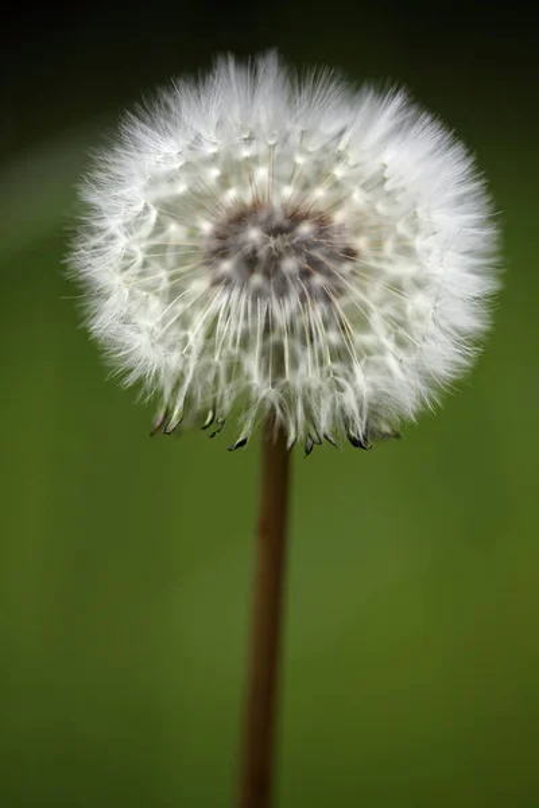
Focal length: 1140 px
From this vantage point, how far off is the dark center of seed head? [inches]
Answer: 4.7 in
Guess how far pixel (229, 116) is from the lens. [inches]
Answer: 5.0 in
Find the distance between pixel (268, 158) and the camera. [inches]
Answer: 4.9 in
I'd like the distance from the camera to pixel (240, 385). [inches]
Answer: 4.8 in
So how far is the dark center of seed head at (279, 253) from pixel (268, 158)? [inches]
Answer: 0.5 in
What is the distance between the camera and pixel (341, 182)? [inches]
Answer: 4.9 in
how far is it pixel (341, 182) to pixel (240, 385)
[inches]
Answer: 1.0 in
